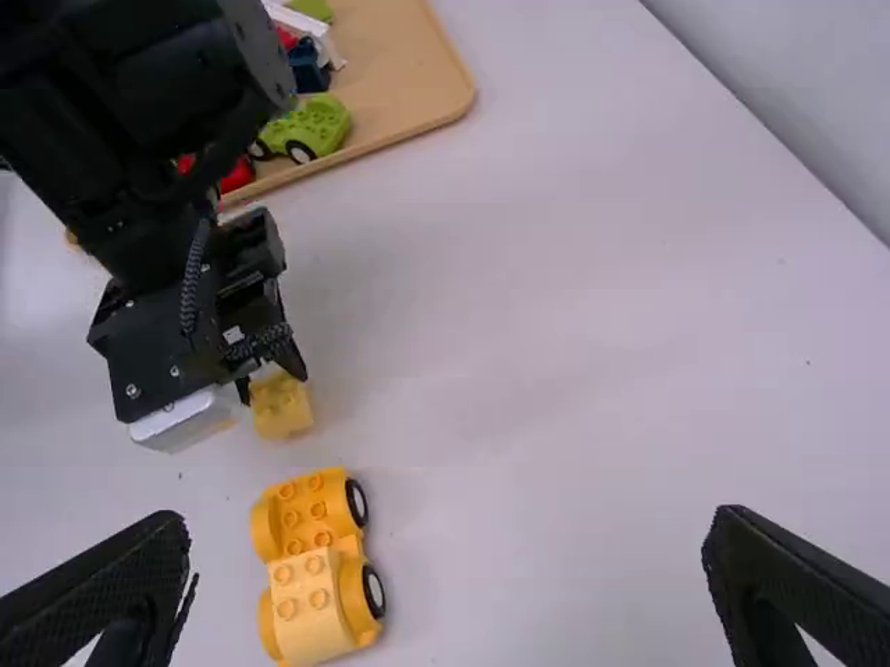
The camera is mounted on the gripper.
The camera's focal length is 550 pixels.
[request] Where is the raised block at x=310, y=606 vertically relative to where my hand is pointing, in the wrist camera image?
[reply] down: 15.4 centimetres
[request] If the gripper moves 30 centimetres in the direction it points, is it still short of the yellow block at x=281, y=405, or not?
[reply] no
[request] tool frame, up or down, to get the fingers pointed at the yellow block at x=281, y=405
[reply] down
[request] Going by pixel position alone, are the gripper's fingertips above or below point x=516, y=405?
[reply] below
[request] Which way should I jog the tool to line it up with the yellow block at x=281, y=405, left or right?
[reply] left
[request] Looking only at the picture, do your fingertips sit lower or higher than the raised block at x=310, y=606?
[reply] higher
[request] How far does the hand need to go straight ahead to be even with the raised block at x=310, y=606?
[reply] ~10.6 centimetres
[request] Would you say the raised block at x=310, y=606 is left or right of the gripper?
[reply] left
